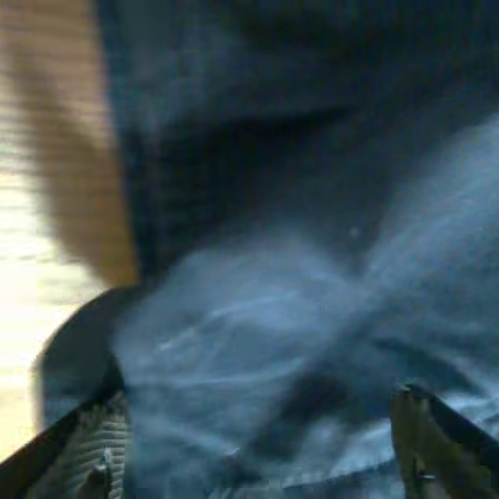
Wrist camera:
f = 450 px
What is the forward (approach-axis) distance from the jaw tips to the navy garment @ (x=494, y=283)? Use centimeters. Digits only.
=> 5.5
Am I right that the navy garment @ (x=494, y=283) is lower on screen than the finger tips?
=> no
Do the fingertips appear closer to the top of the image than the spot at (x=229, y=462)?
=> yes
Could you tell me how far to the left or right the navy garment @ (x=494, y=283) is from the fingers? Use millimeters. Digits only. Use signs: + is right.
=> 76
